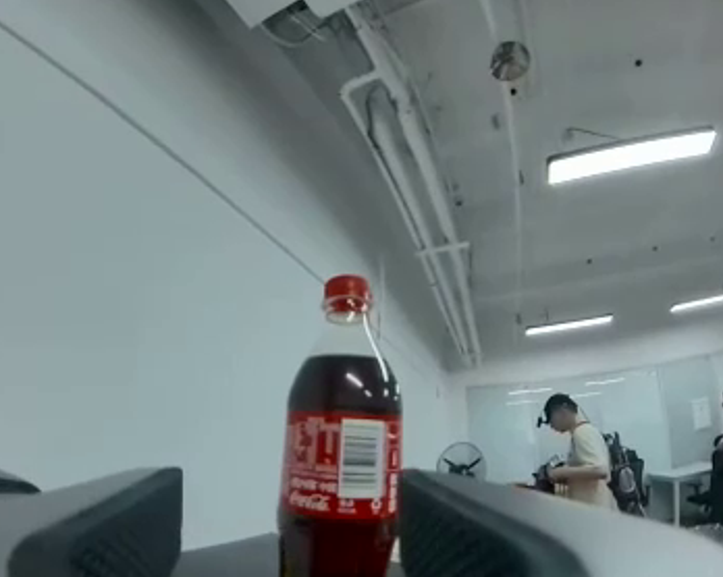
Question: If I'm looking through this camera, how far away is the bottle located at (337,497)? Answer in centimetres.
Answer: 11.6 centimetres

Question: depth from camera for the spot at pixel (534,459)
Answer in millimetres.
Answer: 4648 millimetres

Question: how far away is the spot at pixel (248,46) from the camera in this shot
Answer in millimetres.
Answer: 1375 millimetres

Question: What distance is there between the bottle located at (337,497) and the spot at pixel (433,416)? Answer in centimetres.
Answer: 439.5 centimetres

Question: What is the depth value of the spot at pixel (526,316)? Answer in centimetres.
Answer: 519.5 centimetres

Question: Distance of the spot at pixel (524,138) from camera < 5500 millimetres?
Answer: yes

